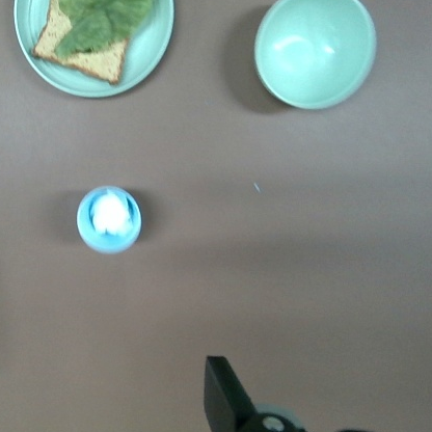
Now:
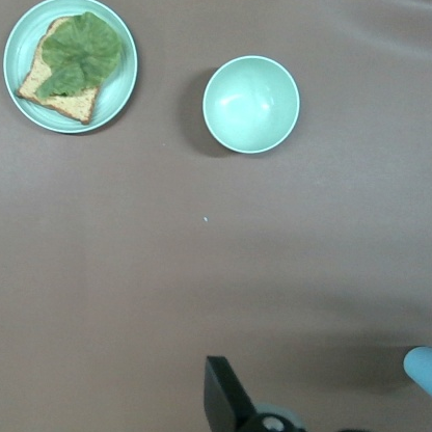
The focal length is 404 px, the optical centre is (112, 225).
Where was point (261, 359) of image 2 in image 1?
[320, 339]
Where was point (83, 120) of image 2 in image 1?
[112, 81]
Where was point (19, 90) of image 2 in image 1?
[34, 49]
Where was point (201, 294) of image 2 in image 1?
[253, 271]
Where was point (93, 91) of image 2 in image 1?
[122, 45]
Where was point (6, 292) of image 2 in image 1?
[36, 280]
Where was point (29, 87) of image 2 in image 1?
[46, 45]
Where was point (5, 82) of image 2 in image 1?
[18, 40]
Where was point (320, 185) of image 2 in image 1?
[391, 140]
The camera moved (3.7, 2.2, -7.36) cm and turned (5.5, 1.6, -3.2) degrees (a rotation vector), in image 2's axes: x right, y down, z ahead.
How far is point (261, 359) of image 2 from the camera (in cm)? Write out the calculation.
Match in image 1: (320, 339)
Lens distortion: small
Corrected for the turn = (320, 339) rotated by (-5.5, -1.6, 3.2) degrees = (305, 392)
Shift in x = 305 − 261 = 44 px
Pixels from centre = 305 − 112 = 193 px
Depth = (focal length × move right − pixels from centre × move ahead) ÷ shift = (404 × 3.7 − 193 × (-7.36)) ÷ 44 = (1494.8 − (-1420.48)) ÷ 44 = 2915.28 ÷ 44 = 66.3 cm
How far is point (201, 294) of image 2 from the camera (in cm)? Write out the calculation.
Match in image 1: (253, 271)
Lens distortion: small
Corrected for the turn = (253, 271) rotated by (-5.5, -1.6, 3.2) degrees = (239, 318)
Shift in x = 239 − 201 = 38 px
Pixels from centre = 239 − 112 = 127 px
Depth = (focal length × move right − pixels from centre × move ahead) ÷ shift = (404 × 3.7 − 127 × (-7.36)) ÷ 38 = (1494.8 − (-934.72)) ÷ 38 = 2429.52 ÷ 38 = 63.9 cm
